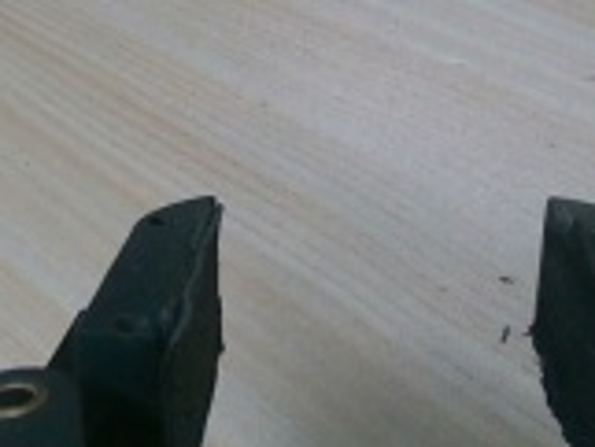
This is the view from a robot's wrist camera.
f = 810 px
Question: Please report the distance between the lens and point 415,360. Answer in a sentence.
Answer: Relative to the camera, point 415,360 sits at a depth of 12.7 centimeters.

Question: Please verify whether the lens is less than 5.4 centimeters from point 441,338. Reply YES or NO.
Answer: NO

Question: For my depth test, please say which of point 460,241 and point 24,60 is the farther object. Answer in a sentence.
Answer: When point 460,241 and point 24,60 are compared by camera distance, the farther is point 24,60.

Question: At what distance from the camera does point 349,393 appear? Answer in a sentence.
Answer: Judging by eye, point 349,393 is 12.7 centimeters from the camera.

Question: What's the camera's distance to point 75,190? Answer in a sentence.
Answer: The photo places point 75,190 at a depth of 16.1 centimeters.

